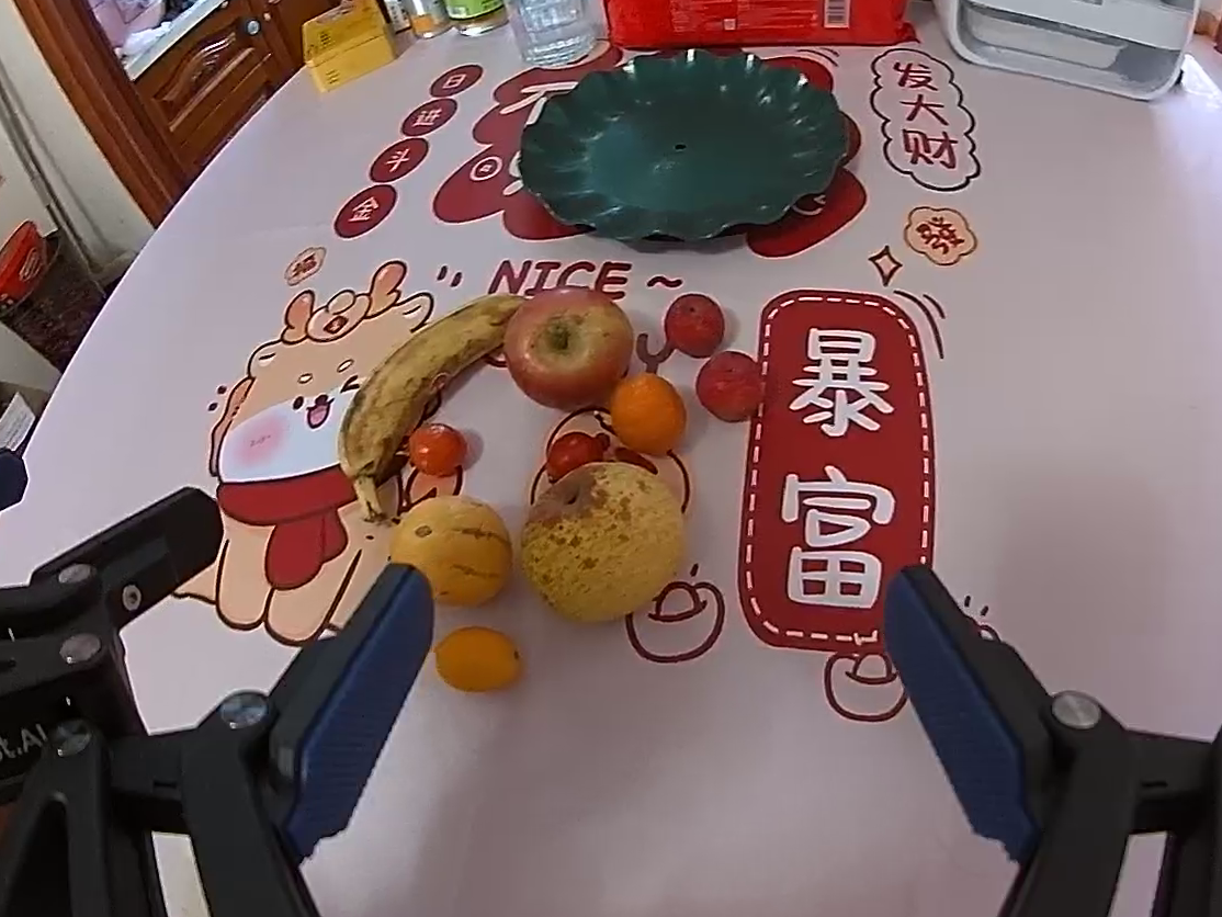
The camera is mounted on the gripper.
Quick one: the yellow round fruit seen at column 463, row 547 or the red apple seen at column 566, row 344, which is farther out from the camera? Answer: The red apple, I'd say.
Depth to the dark green scalloped plate, please. Give it in centimeters. Answer: It's roughly 46.3 cm from the lens.
I'm curious how wide the red apple seen at column 566, row 344 is. Give it in centimeters. Answer: About 6.3 cm across.
